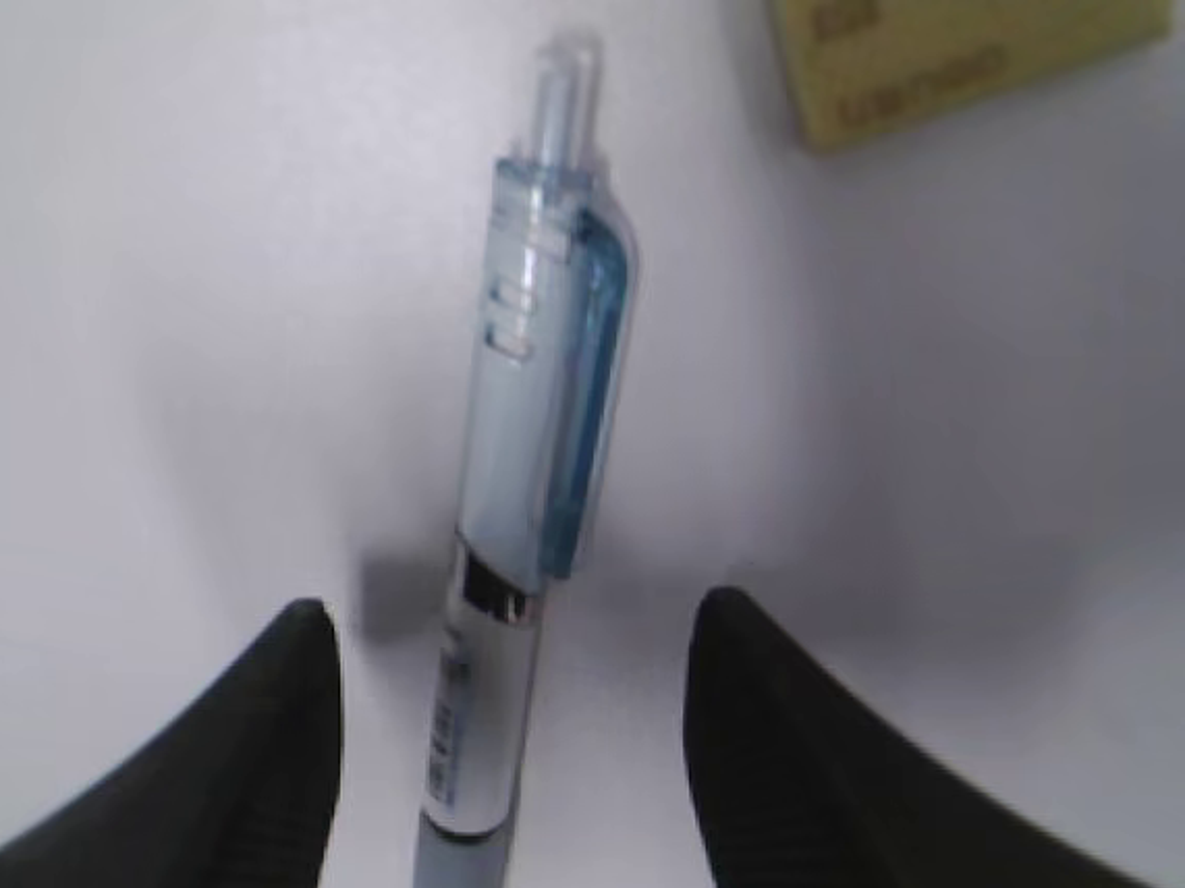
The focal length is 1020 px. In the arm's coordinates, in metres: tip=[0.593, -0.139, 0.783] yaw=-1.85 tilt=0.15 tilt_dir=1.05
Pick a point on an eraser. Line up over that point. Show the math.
Eraser: at (878, 67)
Going straight down, the gripper lands at: (515, 673)
Gap right in the picture ≈ 0.032 m
Gap up in the picture ≈ 0.067 m
Picture right, in the arm's axes = (cos(yaw), sin(yaw)) = (cos(-1.85), sin(-1.85)) = (-0.276, -0.961)
Picture up, in the arm's axes = (-sin(yaw), cos(yaw)) = (0.961, -0.276)
Move = gap right × picture right + gap up × picture up = 0.032 × (-0.276, -0.961) + 0.067 × (0.961, -0.276) = (0.056, -0.049) m
Goal = tip + move = (0.593, -0.139) + (0.056, -0.049) = (0.649, -0.188) m
Length of the move = √(0.056² + (-0.049)²) = 0.074 m
Lined up to begin with (within 0.02 m)? 0.074 ≥ 0.02, so no
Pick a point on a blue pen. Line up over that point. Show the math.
Blue pen: at (559, 264)
Going straight down, the gripper lands at: (515, 673)
Gap right in the picture ≈ 0.004 m
Gap up in the picture ≈ 0.049 m
Picture right, in the arm's axes = (cos(yaw), sin(yaw)) = (cos(-1.85), sin(-1.85)) = (-0.276, -0.961)
Picture up, in the arm's axes = (-sin(yaw), cos(yaw)) = (0.961, -0.276)
Move = gap right × picture right + gap up × picture up = 0.004 × (-0.276, -0.961) + 0.049 × (0.961, -0.276) = (0.046, -0.017) m
Goal = tip + move = (0.593, -0.139) + (0.046, -0.017) = (0.639, -0.156) m
Length of the move = √(0.046² + (-0.017)²) = 0.049 m
Lined up to begin with (within 0.02 m)? 0.049 ≥ 0.02, so no
